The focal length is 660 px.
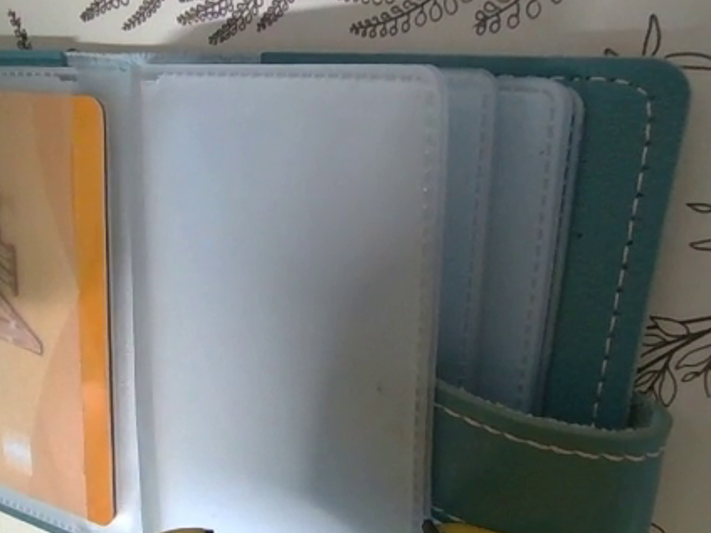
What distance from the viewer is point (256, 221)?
96 millimetres

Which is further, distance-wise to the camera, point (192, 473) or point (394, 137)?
point (192, 473)

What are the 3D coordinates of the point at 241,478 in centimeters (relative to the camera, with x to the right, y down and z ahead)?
(-1.9, 3.5, 10.7)

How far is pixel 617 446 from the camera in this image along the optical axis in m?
0.08

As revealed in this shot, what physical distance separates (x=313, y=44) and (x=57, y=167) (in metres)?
0.05

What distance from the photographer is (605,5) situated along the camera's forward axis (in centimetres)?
8.5

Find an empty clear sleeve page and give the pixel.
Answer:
(283, 340)

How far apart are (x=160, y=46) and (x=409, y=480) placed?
0.271ft

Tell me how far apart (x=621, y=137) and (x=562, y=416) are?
0.04m

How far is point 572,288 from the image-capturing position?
0.09 metres

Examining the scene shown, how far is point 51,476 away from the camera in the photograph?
132 mm

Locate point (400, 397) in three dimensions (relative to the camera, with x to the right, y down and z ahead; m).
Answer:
(0.006, 0.018, 0.090)

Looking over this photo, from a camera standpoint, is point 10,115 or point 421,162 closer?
point 421,162

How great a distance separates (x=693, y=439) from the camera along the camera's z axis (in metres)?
0.09

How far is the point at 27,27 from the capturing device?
125 millimetres

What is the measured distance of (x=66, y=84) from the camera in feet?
0.37

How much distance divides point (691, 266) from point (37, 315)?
11.3 cm
